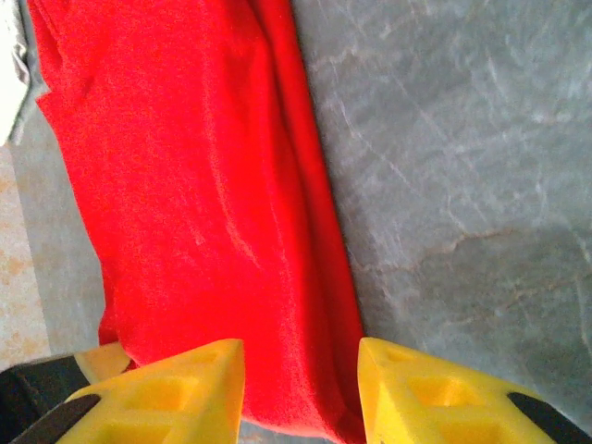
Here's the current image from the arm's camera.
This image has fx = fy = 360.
Query: Estimate the camera's range to the surface at (167, 369).
Result: 7.3 centimeters
Query: quick check: the surface at (25, 154) or the surface at (339, 416) closer to cam?
Result: the surface at (339, 416)
Query: At what distance from the camera does the surface at (289, 186) appear?
Result: 12.2 centimeters
Query: Distance, the surface at (339, 416) to the surface at (67, 347)?
Result: 49.6 centimeters
Query: Give the depth of the surface at (150, 203) relative to the camera.
Result: 20.2 centimeters
